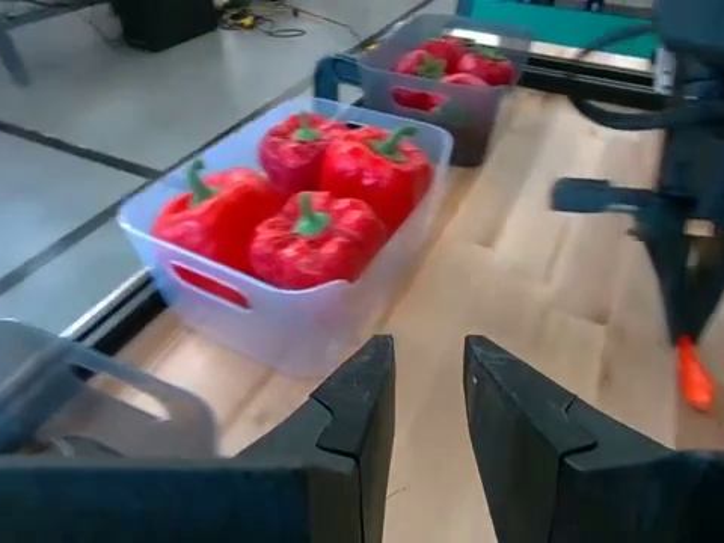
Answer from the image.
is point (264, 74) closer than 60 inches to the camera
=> nope
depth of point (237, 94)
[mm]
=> approximately 2750 millimeters
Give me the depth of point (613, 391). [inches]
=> approximately 10.9 inches
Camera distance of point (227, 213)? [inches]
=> approximately 10.9 inches
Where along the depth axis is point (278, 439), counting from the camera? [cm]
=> approximately 6.2 centimeters
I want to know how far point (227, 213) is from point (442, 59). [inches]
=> approximately 13.2 inches
